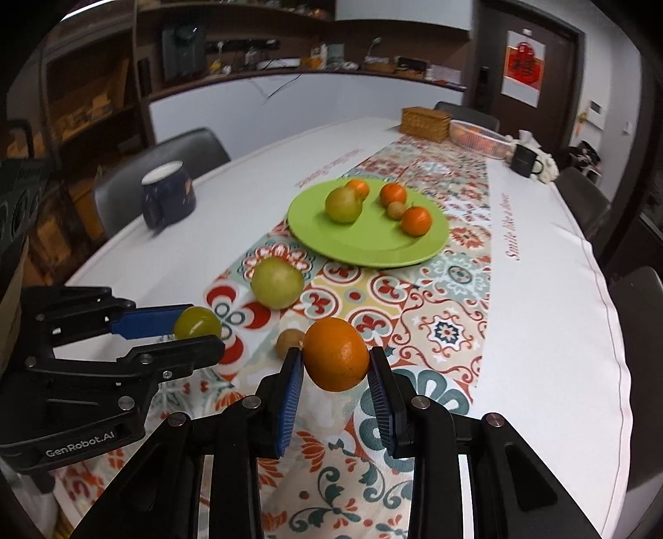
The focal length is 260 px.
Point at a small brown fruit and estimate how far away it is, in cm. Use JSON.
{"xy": [291, 337], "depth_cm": 19.4}
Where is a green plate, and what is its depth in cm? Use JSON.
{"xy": [373, 242], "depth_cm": 31.0}
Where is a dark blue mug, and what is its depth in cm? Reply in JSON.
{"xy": [169, 197], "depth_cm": 31.8}
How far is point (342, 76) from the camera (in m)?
1.44
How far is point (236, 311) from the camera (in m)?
0.24
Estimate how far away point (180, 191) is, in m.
0.33
